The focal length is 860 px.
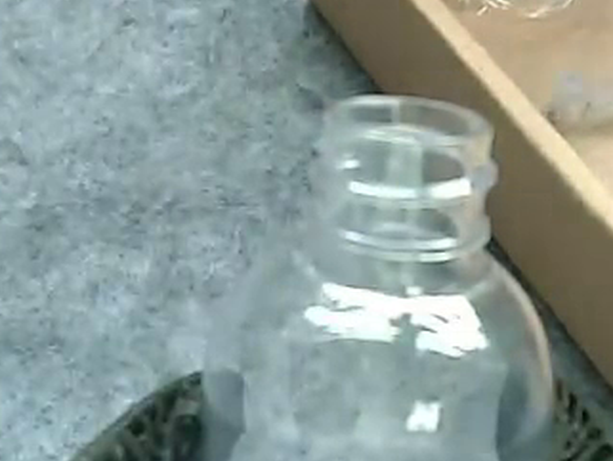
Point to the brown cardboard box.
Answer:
(549,245)

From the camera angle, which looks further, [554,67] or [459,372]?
[554,67]

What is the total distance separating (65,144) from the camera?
7.76 inches

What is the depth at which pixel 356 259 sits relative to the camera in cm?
9.0

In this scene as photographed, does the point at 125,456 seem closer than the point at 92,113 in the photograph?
Yes

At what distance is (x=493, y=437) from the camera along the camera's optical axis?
3.61 inches

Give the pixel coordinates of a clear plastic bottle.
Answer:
[386, 341]

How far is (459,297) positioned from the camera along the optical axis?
0.09 meters

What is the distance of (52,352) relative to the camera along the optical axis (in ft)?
0.58

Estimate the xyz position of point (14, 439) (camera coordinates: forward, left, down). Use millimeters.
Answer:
(169, 55, 40)

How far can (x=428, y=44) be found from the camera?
16.4 centimetres

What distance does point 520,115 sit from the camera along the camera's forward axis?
0.491ft

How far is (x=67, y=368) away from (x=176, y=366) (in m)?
0.02

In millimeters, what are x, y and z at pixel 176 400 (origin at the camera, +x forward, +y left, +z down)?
(110, 16, 21)

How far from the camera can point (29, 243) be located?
0.19 meters

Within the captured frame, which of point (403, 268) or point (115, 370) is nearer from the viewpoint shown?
point (403, 268)

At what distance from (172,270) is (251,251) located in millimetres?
17

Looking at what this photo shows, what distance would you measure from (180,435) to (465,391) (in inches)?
1.40
